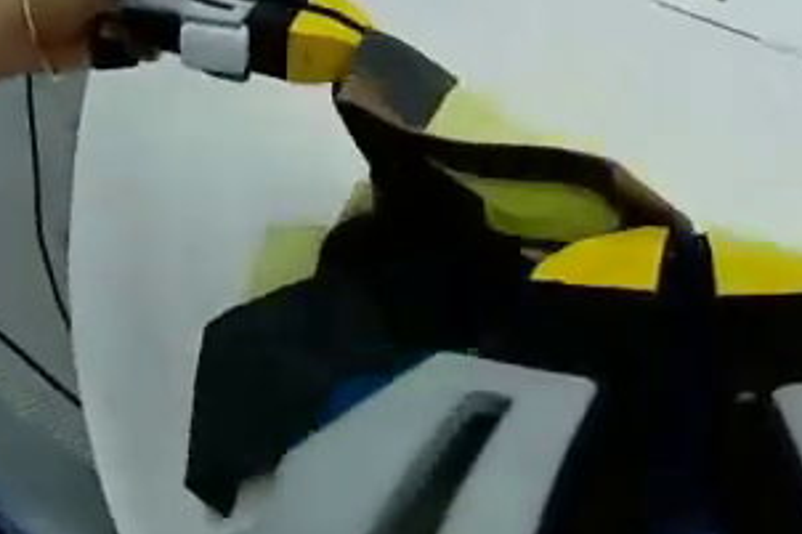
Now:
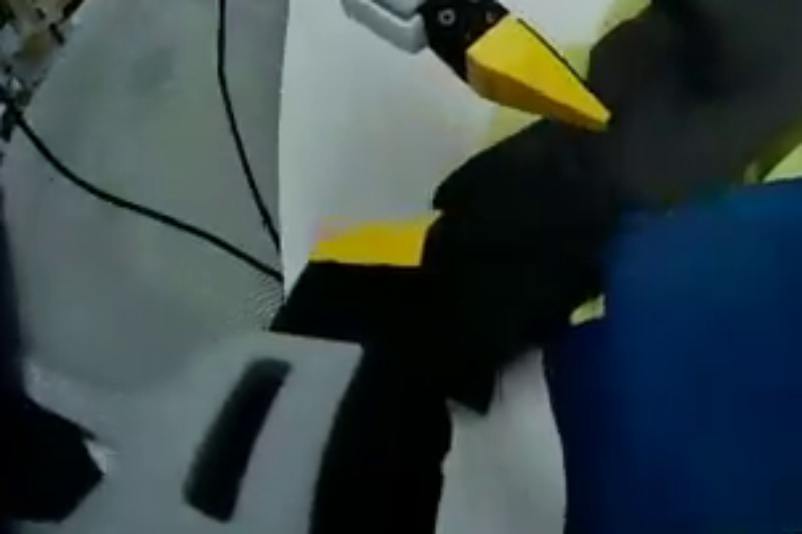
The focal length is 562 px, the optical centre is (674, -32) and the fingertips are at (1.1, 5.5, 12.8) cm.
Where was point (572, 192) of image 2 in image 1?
[308, 346]
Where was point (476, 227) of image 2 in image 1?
[237, 365]
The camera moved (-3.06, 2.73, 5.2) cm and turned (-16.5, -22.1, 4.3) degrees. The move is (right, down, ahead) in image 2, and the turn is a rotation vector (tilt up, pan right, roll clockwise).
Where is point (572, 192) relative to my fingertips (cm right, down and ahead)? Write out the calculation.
In image 1: (308, 346)
Lens distortion: too large to triangulate
Depth by eye ≈ 20.5 cm
Right of the camera ≈ -4.0 cm
Down from the camera ≈ 8.8 cm
From the fingertips = (right, down, depth) − fingertips = (-4.0, 8.8, 20.5) − (1.1, 5.5, 12.8) = (-5.1, 3.3, 7.7) cm
Between the fingers? no
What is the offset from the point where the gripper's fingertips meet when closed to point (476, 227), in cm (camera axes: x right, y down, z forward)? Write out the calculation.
In image 1: (237, 365)
Lens distortion: too large to triangulate
Depth by eye ≈ 20.2 cm
Right of the camera ≈ -8.1 cm
Down from the camera ≈ 10.6 cm
From the fingertips = (right, down, depth) − fingertips = (-8.1, 10.6, 20.2) − (1.1, 5.5, 12.8) = (-9.2, 5.1, 7.4) cm
Between the fingers? no
